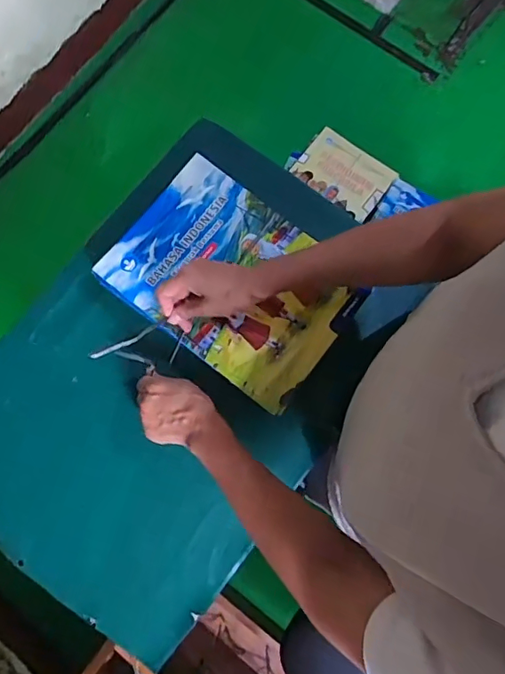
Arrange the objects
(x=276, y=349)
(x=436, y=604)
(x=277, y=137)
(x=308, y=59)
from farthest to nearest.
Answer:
(x=277, y=137) → (x=308, y=59) → (x=276, y=349) → (x=436, y=604)

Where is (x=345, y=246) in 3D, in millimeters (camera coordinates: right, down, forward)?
(94, -91, 499)

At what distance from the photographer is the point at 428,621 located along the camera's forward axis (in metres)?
0.29

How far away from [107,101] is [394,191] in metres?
1.03

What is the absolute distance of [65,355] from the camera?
669 millimetres

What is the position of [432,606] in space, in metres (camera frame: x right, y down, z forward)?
(0.104, 0.156, 0.287)

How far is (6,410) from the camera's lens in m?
0.65

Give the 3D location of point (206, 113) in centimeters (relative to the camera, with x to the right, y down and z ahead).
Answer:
(-16.1, -78.6, 173.9)

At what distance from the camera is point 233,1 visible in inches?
61.41

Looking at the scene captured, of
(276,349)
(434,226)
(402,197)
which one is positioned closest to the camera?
(434,226)

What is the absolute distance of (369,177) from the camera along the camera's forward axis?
1.12 metres

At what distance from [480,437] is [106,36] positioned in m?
1.64

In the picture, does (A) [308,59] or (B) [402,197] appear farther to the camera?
(A) [308,59]

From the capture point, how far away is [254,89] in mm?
1688

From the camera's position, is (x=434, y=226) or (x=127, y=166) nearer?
(x=434, y=226)

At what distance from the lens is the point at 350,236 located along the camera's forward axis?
1.626 feet

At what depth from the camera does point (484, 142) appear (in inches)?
63.02

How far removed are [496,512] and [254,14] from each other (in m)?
1.72

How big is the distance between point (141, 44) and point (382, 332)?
1404 millimetres

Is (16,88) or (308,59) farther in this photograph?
(308,59)

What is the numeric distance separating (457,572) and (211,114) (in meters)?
1.75

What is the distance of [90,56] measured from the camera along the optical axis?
1483 mm

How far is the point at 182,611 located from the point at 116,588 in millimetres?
87
